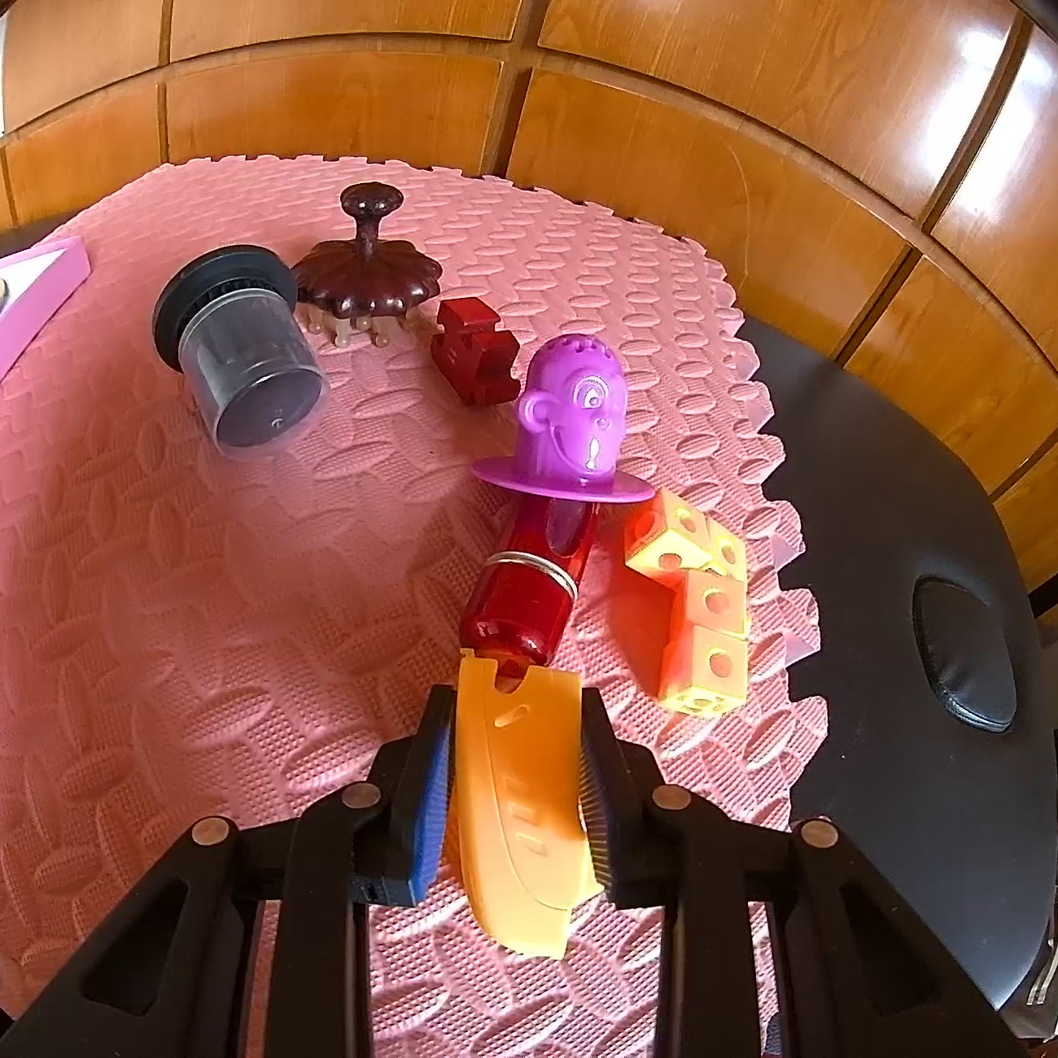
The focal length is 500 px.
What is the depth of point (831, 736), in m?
0.174
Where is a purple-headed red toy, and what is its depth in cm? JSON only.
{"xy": [570, 409], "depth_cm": 13.5}
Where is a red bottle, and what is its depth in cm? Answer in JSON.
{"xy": [521, 604], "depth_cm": 12.6}
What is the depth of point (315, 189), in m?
0.282
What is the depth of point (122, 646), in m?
0.115
